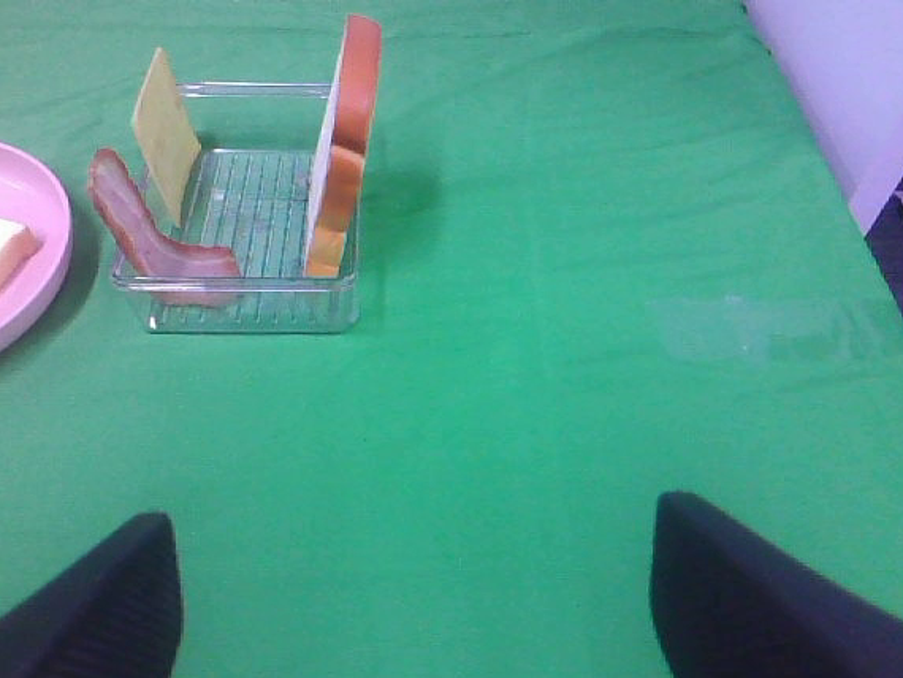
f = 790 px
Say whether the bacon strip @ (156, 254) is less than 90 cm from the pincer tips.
Yes
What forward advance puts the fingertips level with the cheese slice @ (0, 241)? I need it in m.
Approximately 0.37 m
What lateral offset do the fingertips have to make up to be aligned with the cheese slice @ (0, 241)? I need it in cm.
Left 23 cm
